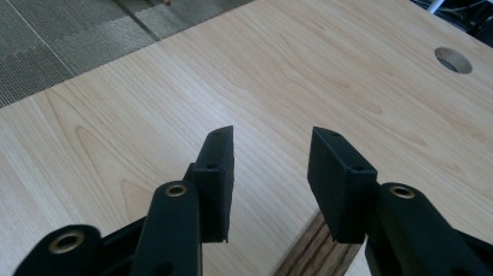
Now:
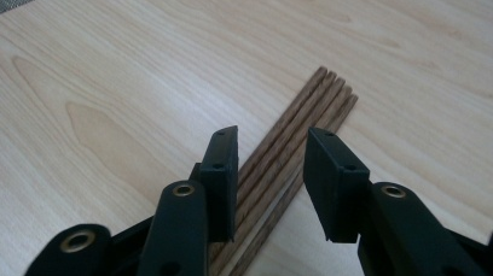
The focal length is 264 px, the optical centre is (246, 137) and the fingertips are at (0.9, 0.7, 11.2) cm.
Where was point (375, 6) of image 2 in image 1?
[405, 99]
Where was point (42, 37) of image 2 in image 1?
[103, 107]
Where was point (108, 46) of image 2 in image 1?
[161, 122]
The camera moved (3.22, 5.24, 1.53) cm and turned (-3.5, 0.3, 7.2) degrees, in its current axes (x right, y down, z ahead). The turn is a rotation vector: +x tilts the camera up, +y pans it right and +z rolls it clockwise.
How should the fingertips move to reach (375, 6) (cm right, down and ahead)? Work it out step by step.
Same point in image 1: (405, 99)
Lens distortion: small
With the camera's turn undone = (405, 99) rotated by (3.5, -0.3, -7.2) degrees = (398, 63)
Disparity in y = 63 - 6 = 57 px
Pixels from centre = 63 - 137 = -74 px
Depth = (focal length · move down - pixels from centre · move ahead) / disparity = (264 · 5.24 - (-74) · 1.53) / 57 = (1383.36 - (-113.22)) / 57 = 1496.58 / 57 = 26.3 cm
Right of the camera ≈ 13.0 cm
Down from the camera ≈ -13.2 cm
From the fingertips = (right, down, depth) - fingertips = (13.0, -13.2, 26.3) - (0.9, 0.7, 11.2) = (12.1, -13.9, 15.1) cm
Between the fingers? no
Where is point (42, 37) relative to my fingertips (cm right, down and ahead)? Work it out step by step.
Same point in image 1: (103, 107)
Lens distortion: small
With the camera's turn undone = (103, 107) rotated by (3.5, -0.3, -7.2) degrees = (97, 109)
Disparity in y = 109 - 37 = 72 px
Pixels from centre = 109 - 137 = -28 px
Depth = (focal length · move down - pixels from centre · move ahead) / disparity = (264 · 5.24 - (-28) · 1.53) / 72 = (1383.36 - (-42.84)) / 72 = 1426.2 / 72 = 19.8 cm
Right of the camera ≈ -15.5 cm
Down from the camera ≈ -7.5 cm
From the fingertips = (right, down, depth) - fingertips = (-15.5, -7.5, 19.8) - (0.9, 0.7, 11.2) = (-16.4, -8.2, 8.6) cm
Between the fingers? no
